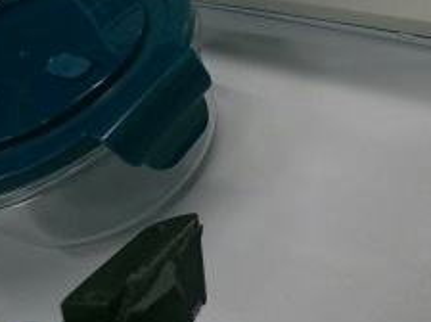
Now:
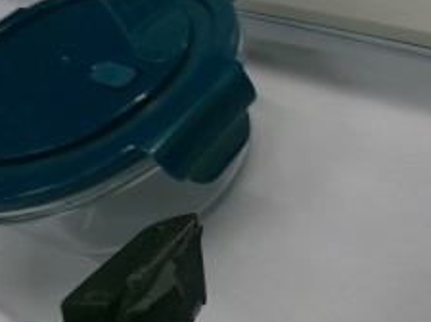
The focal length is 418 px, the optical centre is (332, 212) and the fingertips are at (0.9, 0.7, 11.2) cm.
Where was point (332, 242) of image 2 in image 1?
[298, 225]
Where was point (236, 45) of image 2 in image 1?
[190, 32]
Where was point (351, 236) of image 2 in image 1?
[317, 219]
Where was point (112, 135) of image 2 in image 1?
[67, 124]
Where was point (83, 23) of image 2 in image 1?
[38, 17]
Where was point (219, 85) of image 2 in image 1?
[170, 71]
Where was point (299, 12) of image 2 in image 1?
[264, 1]
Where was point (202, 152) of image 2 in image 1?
[156, 138]
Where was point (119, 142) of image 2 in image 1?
[74, 130]
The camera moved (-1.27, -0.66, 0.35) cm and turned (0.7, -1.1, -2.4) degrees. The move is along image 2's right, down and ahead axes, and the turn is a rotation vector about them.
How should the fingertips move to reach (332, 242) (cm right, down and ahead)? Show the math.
Match in image 1: (298, 225)
Lens distortion: small
With the camera's turn undone = (298, 225) rotated by (-0.7, 1.1, 2.4) degrees = (305, 229)
Parallax in x = 305 - 332 = -27 px
Pixels from centre = 305 - 332 = -27 px
Depth = (focal length × move right - pixels from centre × move ahead) / parallax = (418 × (-1.27) - (-27) × 0.35) / (-27) = (-530.86 - (-9.45)) / (-27) = -521.41 / (-27) = 19.3 cm
Right of the camera = (x - centre x) × depth / focal length = (332 - 332) × 19.3 / 418 = 0.0 cm
Down from the camera = (y - centre y) × depth / focal length = (242 - 212) × 19.3 / 418 = 1.4 cm
From the fingertips = (right, down, depth) - fingertips = (0.0, 1.4, 19.3) - (0.9, 0.7, 11.2) = (-0.9, 0.7, 8.1) cm
Is that point where the fingertips would close? no
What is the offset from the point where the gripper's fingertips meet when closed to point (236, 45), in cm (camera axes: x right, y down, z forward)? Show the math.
Match in image 1: (190, 32)
Lens distortion: small
With the camera's turn undone = (190, 32) rotated by (-0.7, 1.1, 2.4) degrees = (207, 34)
Parallax in x = 207 - 236 = -29 px
Pixels from centre = 207 - 332 = -125 px
Depth = (focal length × move right - pixels from centre × move ahead) / parallax = (418 × (-1.27) - (-125) × 0.35) / (-29) = (-530.86 - (-43.75)) / (-29) = -487.11 / (-29) = 16.8 cm
Right of the camera = (x - centre x) × depth / focal length = (236 - 332) × 16.8 / 418 = -3.9 cm
Down from the camera = (y - centre y) × depth / focal length = (45 - 212) × 16.8 / 418 = -6.7 cm
From the fingertips = (right, down, depth) - fingertips = (-3.9, -6.7, 16.8) - (0.9, 0.7, 11.2) = (-4.8, -7.4, 5.6) cm
Is that point where the fingertips would close? no
